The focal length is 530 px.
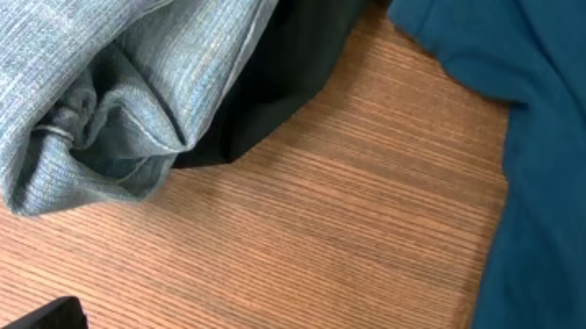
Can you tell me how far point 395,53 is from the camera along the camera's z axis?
0.888ft

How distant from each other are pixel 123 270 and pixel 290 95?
11.8cm

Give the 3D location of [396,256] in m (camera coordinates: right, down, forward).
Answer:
(0.053, 0.046, 0.267)

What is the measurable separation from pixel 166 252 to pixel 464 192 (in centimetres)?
15.1

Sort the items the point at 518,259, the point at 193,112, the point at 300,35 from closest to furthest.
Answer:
1. the point at 193,112
2. the point at 300,35
3. the point at 518,259

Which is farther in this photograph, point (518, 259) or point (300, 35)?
point (518, 259)

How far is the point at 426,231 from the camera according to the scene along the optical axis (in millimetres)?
267

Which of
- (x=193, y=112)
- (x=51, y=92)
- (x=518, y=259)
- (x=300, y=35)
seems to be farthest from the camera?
(x=518, y=259)

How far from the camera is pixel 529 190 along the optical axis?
0.869 ft

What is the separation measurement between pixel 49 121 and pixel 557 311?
0.25 m

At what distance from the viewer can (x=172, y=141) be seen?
0.651 feet

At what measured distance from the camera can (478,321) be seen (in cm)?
26.1

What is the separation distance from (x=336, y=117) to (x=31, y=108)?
5.63 inches

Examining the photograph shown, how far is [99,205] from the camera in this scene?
26.9cm

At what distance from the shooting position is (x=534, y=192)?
0.27m

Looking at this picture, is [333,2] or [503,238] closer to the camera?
[333,2]

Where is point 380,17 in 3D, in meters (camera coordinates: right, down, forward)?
(0.046, -0.077, 0.272)

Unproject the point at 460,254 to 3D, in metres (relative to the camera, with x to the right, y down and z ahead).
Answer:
(0.086, 0.046, 0.266)

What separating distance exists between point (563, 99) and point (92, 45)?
0.738ft

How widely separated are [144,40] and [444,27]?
0.15m

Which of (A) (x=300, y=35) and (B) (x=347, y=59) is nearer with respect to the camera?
(A) (x=300, y=35)

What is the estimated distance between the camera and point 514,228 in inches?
10.42

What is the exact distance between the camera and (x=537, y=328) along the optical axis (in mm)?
262
